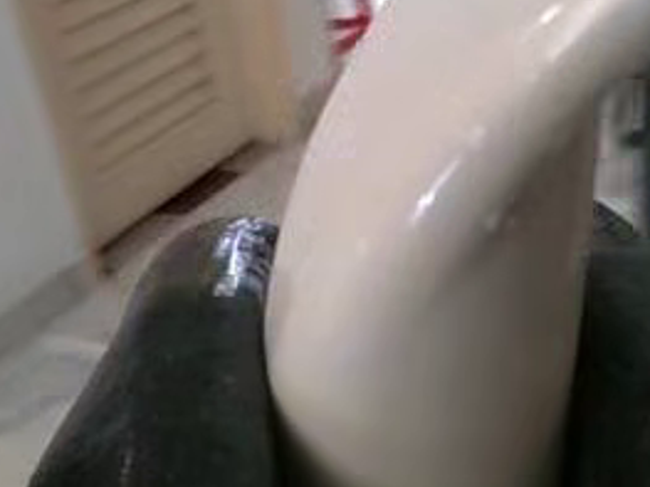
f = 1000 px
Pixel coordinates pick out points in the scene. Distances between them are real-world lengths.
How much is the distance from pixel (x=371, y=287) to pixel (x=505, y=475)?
0.016 meters
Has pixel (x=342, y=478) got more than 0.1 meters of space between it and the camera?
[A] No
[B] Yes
[A] No
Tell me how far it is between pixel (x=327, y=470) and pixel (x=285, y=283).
0.012 meters
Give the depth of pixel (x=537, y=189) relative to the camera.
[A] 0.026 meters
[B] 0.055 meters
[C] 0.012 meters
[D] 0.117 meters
[B] 0.055 meters
